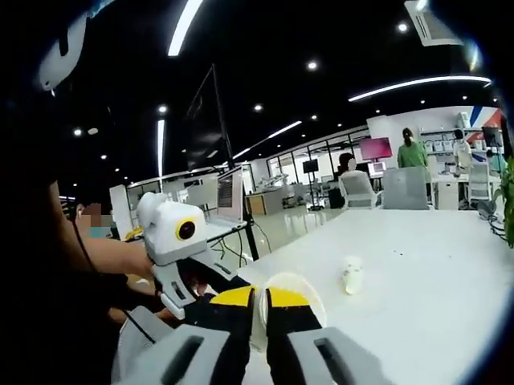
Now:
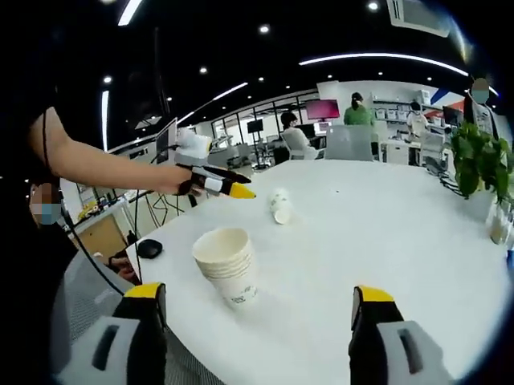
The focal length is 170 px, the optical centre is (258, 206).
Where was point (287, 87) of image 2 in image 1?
[339, 125]
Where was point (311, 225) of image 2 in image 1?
[378, 296]
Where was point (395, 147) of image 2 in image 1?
[446, 184]
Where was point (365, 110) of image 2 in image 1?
[416, 147]
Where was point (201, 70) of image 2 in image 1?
[256, 108]
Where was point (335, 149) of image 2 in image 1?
[392, 196]
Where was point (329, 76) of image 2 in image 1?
[377, 111]
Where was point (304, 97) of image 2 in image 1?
[356, 134]
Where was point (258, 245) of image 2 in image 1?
[328, 316]
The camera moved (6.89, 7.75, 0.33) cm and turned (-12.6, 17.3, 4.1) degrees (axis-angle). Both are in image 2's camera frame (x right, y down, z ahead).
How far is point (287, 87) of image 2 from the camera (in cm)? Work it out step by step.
In image 1: (339, 125)
Lens distortion: too large to triangulate
Depth by eye: about 434.3 cm
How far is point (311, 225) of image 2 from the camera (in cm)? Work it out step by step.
In image 1: (378, 296)
Lens distortion: too large to triangulate
Depth by eye: about 40.3 cm
